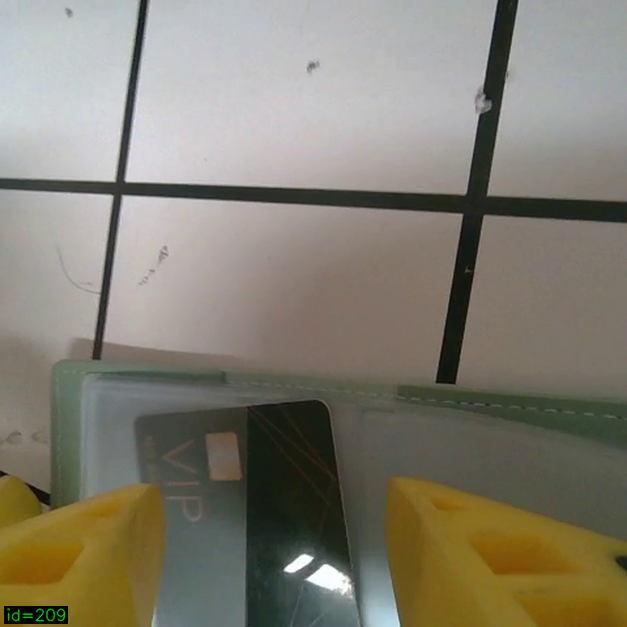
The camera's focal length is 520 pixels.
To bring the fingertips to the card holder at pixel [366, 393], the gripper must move 2.1 centimeters to the right, 0.6 centimeters up and 2.8 centimeters forward.
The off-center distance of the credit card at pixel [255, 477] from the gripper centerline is 0.3 centimeters to the left.
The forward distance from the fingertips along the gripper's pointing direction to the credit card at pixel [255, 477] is 2.3 centimeters.
